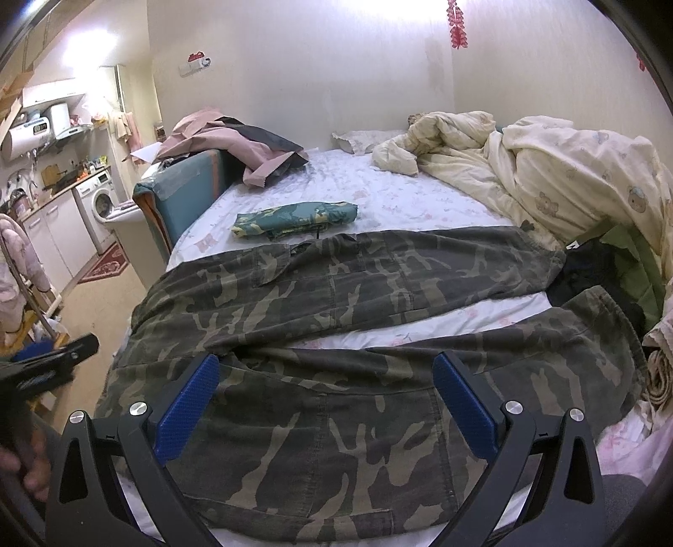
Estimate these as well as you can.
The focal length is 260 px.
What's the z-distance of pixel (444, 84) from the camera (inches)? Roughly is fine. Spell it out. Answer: Fifty-one inches
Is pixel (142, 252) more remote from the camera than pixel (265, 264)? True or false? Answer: True
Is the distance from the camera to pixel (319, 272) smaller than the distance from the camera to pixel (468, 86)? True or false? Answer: True
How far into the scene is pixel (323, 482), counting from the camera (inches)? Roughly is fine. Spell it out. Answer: Eight inches
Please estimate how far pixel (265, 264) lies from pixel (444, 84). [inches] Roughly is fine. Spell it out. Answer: Seventy-one inches
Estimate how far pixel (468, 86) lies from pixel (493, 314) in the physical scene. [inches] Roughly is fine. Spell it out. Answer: Sixty-seven inches
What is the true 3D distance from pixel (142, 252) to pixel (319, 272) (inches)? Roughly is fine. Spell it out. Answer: Thirty-two inches
